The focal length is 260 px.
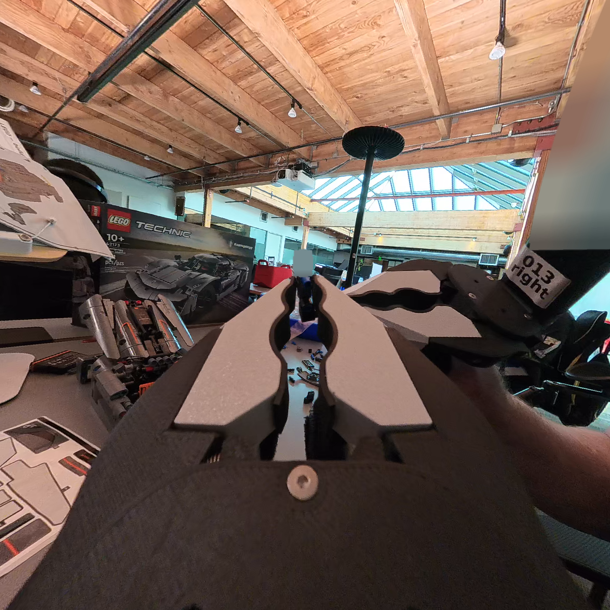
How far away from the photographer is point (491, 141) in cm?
349.0

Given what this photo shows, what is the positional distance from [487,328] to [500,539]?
0.512ft

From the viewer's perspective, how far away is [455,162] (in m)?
3.782

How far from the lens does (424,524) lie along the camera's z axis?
4.4 cm

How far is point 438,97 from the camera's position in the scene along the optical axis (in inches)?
119.35

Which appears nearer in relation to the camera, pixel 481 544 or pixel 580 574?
pixel 481 544

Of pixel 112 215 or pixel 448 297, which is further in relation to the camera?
pixel 112 215

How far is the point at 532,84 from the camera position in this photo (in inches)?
115.14

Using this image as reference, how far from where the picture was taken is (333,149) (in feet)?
15.968

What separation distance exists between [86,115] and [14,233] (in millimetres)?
6988

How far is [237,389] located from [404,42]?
389.2 cm

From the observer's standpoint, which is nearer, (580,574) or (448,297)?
(448,297)

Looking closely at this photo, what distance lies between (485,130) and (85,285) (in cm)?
476.7

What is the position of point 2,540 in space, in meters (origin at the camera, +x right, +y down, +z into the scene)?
(-0.185, 0.144, 0.156)

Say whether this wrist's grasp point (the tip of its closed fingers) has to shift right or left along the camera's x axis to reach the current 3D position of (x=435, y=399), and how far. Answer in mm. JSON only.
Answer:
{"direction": "right", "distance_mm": 35}

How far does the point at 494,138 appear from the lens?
3.375m

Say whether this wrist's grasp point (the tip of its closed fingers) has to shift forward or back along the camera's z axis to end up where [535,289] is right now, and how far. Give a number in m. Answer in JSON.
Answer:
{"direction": "forward", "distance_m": 0.031}

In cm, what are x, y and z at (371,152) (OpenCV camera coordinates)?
(44.1, -100.7, 168.9)

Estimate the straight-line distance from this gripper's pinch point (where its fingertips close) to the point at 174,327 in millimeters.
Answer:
298

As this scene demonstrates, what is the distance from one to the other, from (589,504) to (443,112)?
4353mm

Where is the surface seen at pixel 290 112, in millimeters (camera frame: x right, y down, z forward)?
(-204, -2785, 3698)

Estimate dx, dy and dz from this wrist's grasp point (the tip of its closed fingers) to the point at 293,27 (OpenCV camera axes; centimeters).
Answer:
(-12.0, -286.1, 250.1)

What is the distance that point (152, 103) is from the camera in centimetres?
394.1

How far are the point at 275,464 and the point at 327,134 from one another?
5.538 m

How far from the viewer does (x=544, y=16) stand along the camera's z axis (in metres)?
2.223

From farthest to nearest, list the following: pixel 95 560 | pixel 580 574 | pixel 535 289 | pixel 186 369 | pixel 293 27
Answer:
1. pixel 293 27
2. pixel 580 574
3. pixel 535 289
4. pixel 186 369
5. pixel 95 560

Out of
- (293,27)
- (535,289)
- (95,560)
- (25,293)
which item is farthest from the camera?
(293,27)
